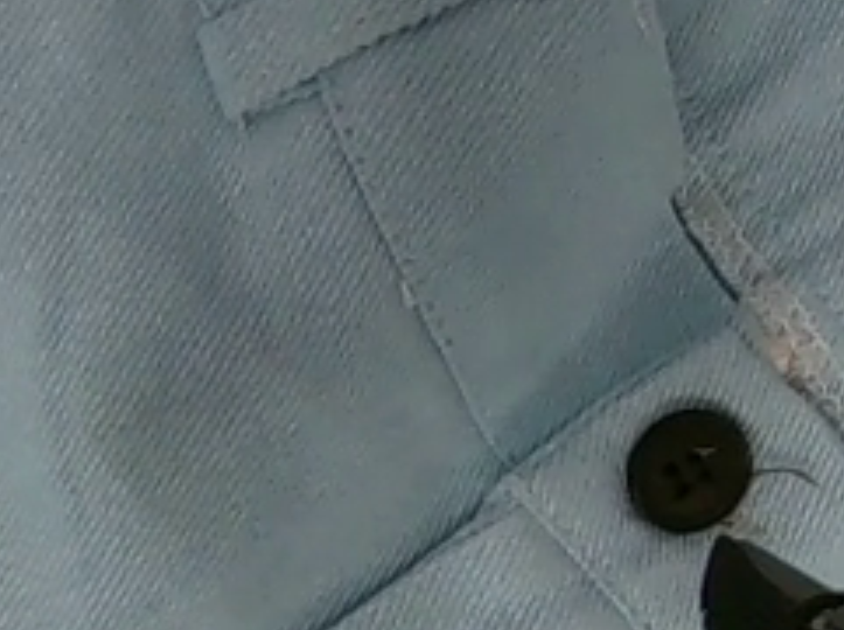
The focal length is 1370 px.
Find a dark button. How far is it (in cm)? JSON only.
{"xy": [677, 467], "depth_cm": 19.6}
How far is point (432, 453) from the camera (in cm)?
20.2
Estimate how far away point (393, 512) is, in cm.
20.1
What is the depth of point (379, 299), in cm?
20.4
